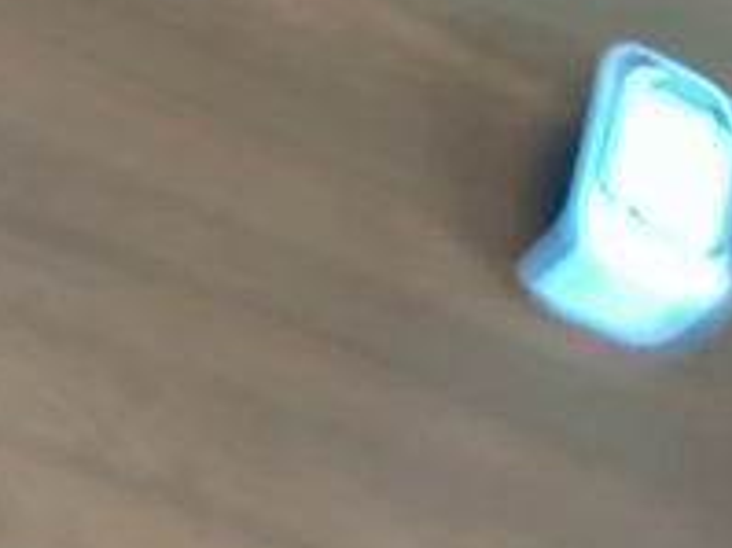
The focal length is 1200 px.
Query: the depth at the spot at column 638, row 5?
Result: approx. 67 cm
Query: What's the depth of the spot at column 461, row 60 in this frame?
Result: approx. 70 cm
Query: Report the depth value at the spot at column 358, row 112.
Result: approx. 64 cm
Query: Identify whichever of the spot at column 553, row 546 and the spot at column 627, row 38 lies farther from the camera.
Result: the spot at column 627, row 38
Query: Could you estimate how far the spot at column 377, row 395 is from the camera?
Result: approx. 57 cm
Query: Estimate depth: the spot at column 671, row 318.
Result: approx. 65 cm
